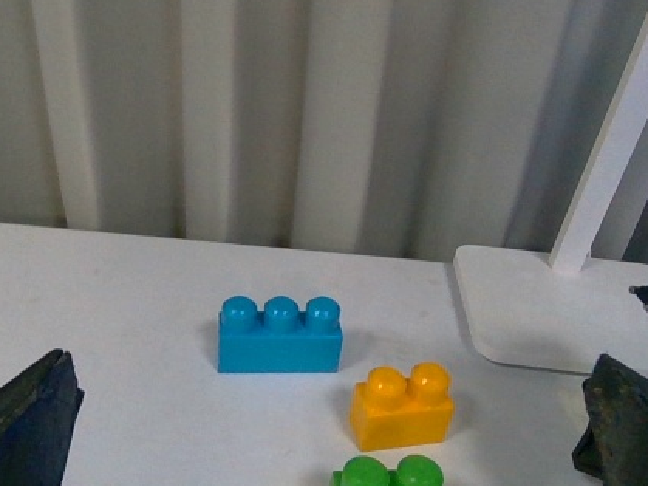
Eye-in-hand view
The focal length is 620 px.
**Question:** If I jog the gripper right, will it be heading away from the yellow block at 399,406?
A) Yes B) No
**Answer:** B

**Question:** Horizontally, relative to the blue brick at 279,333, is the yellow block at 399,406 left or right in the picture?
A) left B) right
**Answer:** B

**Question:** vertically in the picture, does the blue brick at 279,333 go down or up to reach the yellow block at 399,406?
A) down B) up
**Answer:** A

